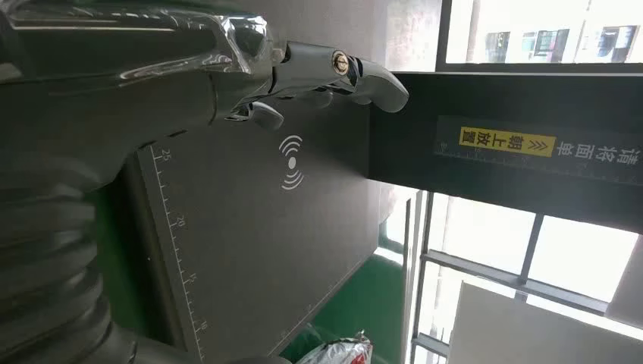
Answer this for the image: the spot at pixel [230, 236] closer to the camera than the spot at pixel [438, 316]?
Yes.

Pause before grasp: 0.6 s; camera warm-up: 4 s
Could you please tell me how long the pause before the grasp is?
The pause before the grasp is 0.6 s.

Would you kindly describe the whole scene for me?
A dark robotic hand reaches in from the left over a black platform marked with ruler scales and a white wireless-style symbol. A black upright panel with a yellow and white Chinese label stands beside it, and the view appears turned sideways. There are bright windows on the right, a green surface below, and part of a shiny silver and red package at the bottom edge.

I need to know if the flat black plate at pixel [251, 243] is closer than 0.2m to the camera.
No.

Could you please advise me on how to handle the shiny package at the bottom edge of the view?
Grip it gently so that its crinkly wrapping isn't torn or crushed.

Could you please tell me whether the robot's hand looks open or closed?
Mostly open, nothing visibly held

